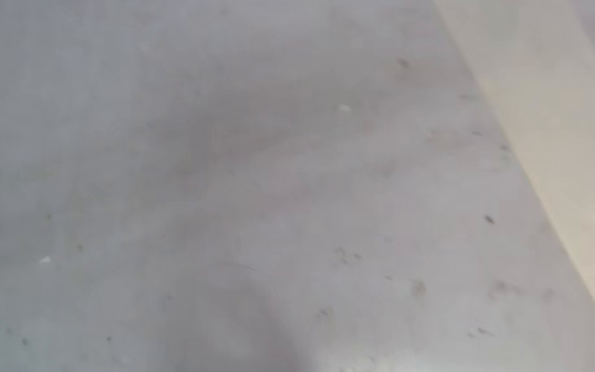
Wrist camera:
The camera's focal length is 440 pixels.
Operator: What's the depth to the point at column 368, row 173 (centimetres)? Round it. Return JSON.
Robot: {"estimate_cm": 10}
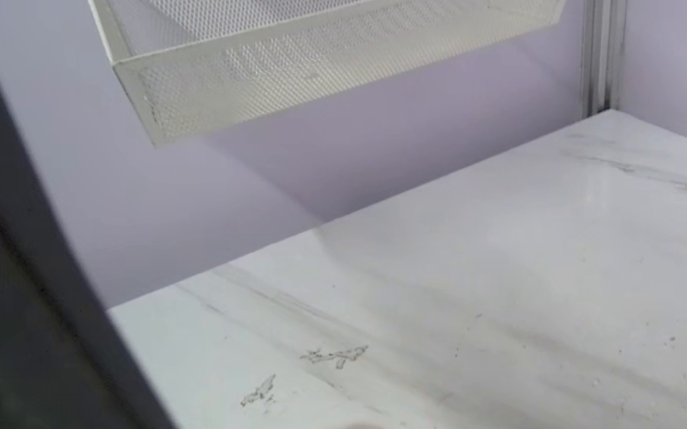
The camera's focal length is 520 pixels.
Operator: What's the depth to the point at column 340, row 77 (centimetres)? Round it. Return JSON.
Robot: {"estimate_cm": 39}
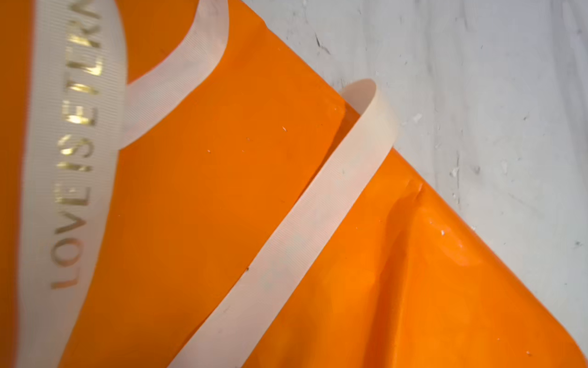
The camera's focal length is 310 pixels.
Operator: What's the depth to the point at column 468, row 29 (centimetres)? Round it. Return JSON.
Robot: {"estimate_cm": 25}
